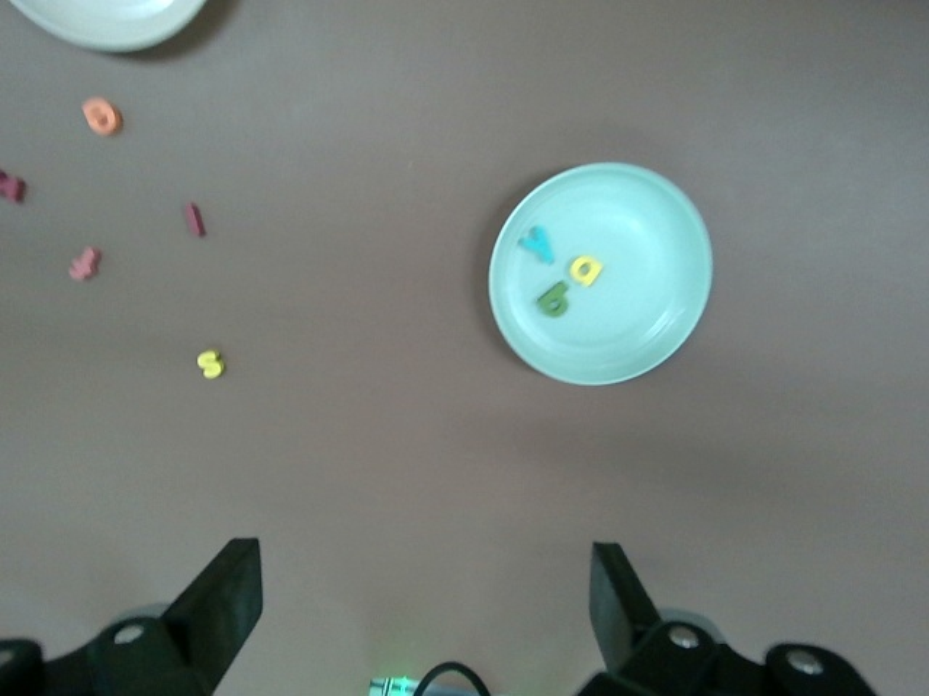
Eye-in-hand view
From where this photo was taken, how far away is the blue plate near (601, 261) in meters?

Approximately 0.517 m.

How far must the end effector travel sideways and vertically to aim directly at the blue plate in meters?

Right 0.137 m / up 0.100 m.

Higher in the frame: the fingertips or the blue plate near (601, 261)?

The blue plate near (601, 261).

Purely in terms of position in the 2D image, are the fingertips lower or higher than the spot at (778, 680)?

Higher.

